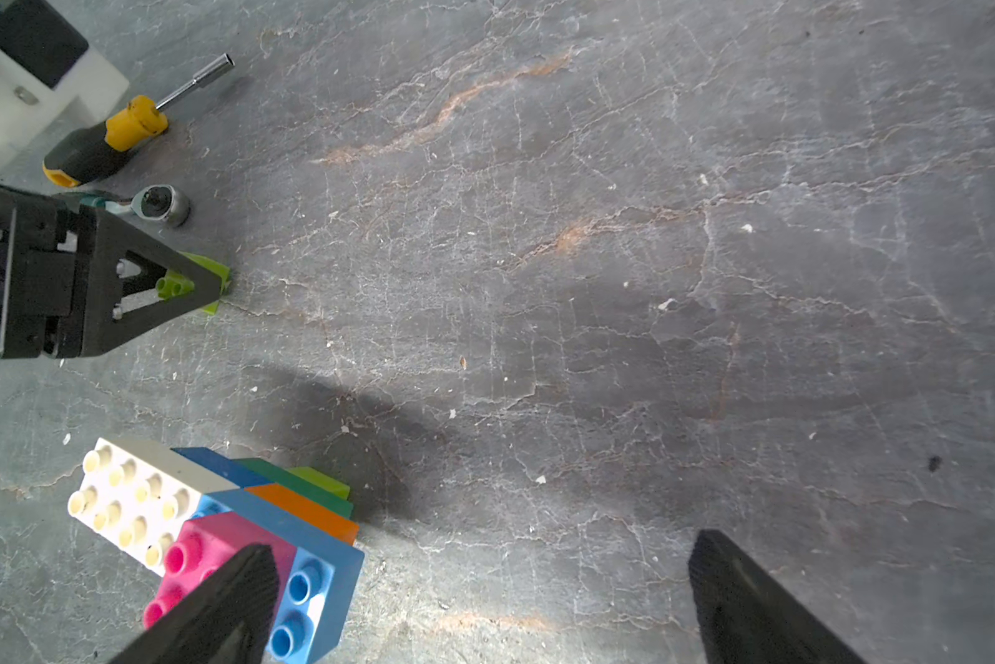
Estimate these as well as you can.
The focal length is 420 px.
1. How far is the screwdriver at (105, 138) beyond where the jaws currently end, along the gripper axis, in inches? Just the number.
12
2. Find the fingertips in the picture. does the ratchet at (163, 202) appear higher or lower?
higher
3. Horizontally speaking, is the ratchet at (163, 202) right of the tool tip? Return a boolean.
false
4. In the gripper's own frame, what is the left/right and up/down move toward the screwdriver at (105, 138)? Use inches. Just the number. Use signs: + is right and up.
-12, 3
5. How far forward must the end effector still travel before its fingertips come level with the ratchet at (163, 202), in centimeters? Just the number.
25
